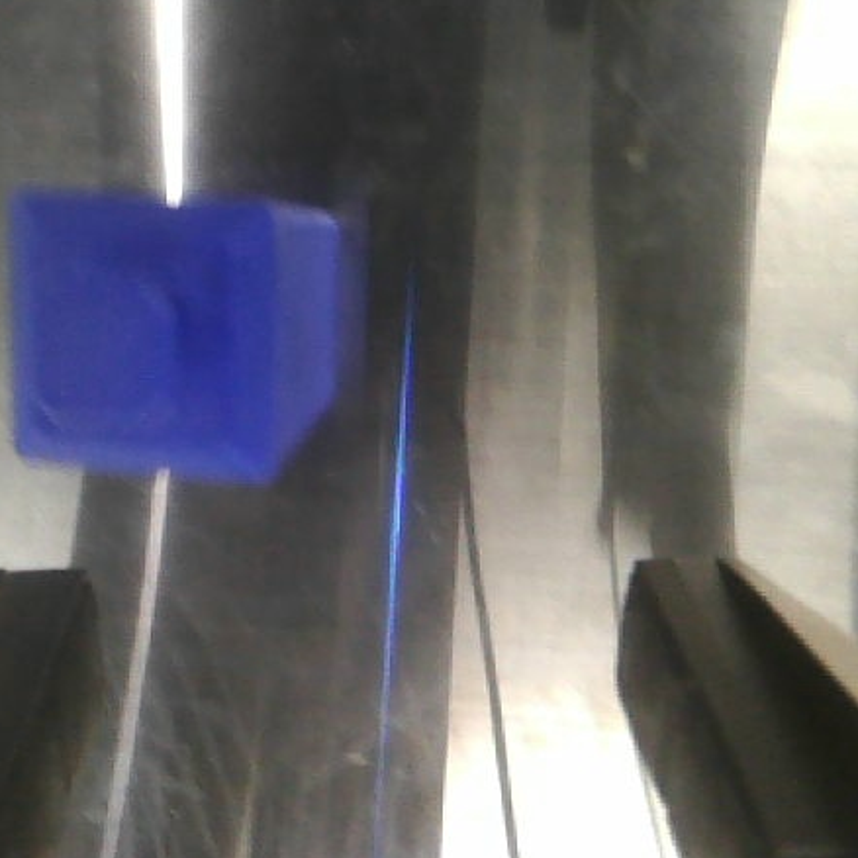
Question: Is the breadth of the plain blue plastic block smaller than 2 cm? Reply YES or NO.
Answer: NO

